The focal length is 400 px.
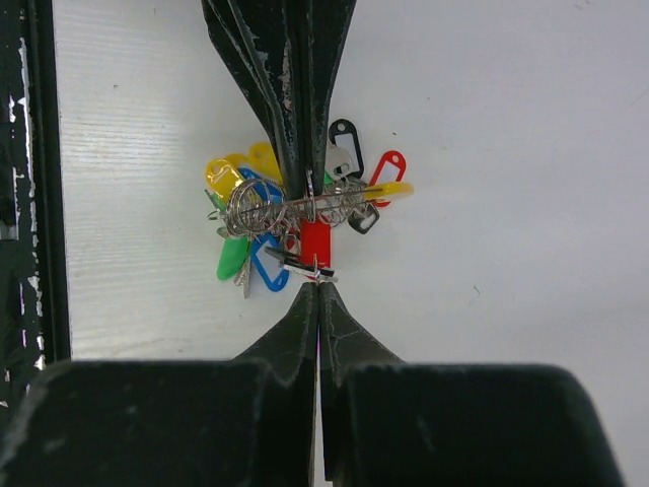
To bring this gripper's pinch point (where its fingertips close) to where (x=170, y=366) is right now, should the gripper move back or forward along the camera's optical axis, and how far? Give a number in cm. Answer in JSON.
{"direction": "back", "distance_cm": 11.6}

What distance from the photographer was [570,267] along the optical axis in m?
0.371

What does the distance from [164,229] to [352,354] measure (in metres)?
0.215

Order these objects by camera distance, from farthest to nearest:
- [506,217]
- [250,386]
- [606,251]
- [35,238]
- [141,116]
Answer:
[606,251]
[506,217]
[141,116]
[35,238]
[250,386]

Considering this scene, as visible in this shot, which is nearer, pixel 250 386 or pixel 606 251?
pixel 250 386

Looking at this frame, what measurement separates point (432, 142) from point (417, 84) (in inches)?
1.91

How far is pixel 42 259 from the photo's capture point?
239mm

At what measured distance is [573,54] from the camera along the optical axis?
377 mm

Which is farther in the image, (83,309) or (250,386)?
(83,309)

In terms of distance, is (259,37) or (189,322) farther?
(189,322)

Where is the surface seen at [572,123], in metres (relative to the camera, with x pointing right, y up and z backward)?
(0.237, 0.116, -0.375)

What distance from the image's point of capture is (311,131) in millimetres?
137

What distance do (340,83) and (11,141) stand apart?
21.9 centimetres

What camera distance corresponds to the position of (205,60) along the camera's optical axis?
27.1cm

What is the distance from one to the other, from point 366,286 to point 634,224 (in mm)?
301

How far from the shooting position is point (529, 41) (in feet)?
1.184

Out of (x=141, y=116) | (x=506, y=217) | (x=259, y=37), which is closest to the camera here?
(x=259, y=37)

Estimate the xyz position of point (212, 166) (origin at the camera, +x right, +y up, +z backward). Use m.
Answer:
(-0.076, 0.053, -0.270)

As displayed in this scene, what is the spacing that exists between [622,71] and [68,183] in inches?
19.84

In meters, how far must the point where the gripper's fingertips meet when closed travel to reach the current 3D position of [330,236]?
0.143

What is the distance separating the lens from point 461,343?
1.089ft

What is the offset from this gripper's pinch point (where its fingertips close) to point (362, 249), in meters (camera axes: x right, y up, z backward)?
(0.031, 0.014, -0.156)

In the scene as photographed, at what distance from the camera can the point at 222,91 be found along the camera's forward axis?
0.275 metres

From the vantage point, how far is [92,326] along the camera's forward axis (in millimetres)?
248

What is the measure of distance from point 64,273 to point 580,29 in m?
0.488

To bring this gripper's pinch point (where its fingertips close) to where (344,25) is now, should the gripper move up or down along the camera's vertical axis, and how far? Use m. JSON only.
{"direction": "up", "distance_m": 0.083}

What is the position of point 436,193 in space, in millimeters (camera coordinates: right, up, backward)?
(93, 43, -327)
